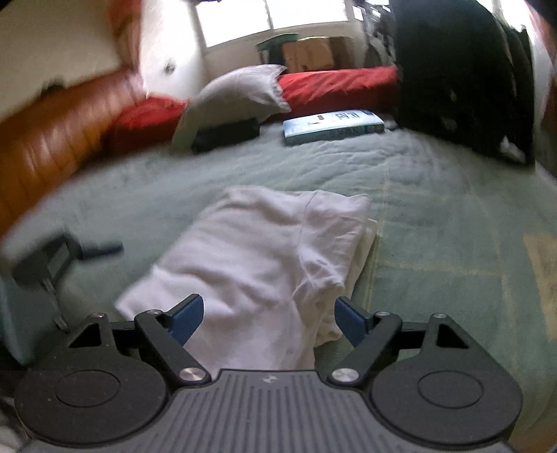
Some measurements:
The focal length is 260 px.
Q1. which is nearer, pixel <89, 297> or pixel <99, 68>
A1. pixel <89, 297>

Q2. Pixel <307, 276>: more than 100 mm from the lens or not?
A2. yes

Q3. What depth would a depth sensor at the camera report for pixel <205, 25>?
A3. about 2036 mm

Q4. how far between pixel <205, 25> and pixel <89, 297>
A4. about 2977 mm

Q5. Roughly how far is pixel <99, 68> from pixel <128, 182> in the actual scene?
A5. about 1338 mm

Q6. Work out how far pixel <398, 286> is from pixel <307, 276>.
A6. about 91 mm

